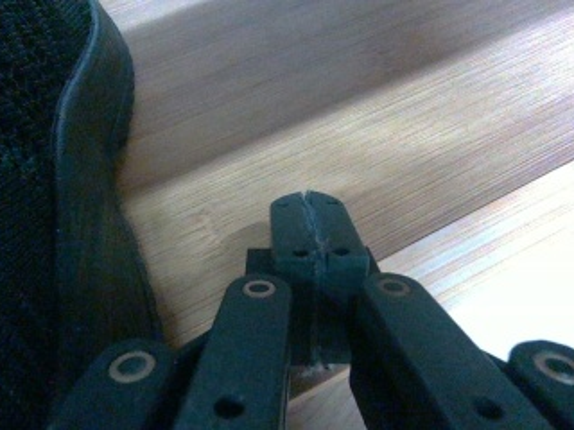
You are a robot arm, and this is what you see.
Please report the distance between the lens and point [533, 101]. A rough figure will do. Answer: around 14 cm
Distance, point [533, 101] to point [86, 196]? A rough figure will do. Answer: around 15 cm
Out of point [399, 287] and point [232, 133], which is closer in? Answer: point [399, 287]
Point [208, 275] — depth? A rough figure will do. Answer: around 11 cm
Of point [526, 52] and point [86, 196], which is a longer way from the camera? Answer: point [526, 52]
Point [232, 133] from point [399, 287], distance? A rough figure will do. Answer: around 9 cm
what is distance of point [253, 214] to the camera
A rough figure will do. Answer: around 12 cm
Estimate the true distance between point [526, 52] and point [208, 275]. A rough figure will do. Answer: around 14 cm
